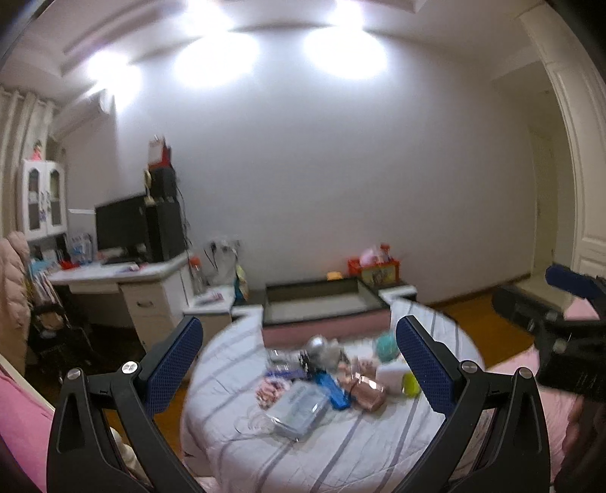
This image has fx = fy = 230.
How far is the spot at (484, 314) from me, looking through this camera? approximately 1.48 meters
how much deeper in the frame is the spot at (391, 138) than the spot at (308, 313) approximately 0.93 meters
From this vantage point, how far off is the spot at (118, 246)? approximately 1.32 meters
How far does the spot at (175, 185) lie from the point of view of this shot? approximately 1.34 meters
Which one is more in the foreground, the spot at (158, 142) or the spot at (255, 292)? the spot at (158, 142)
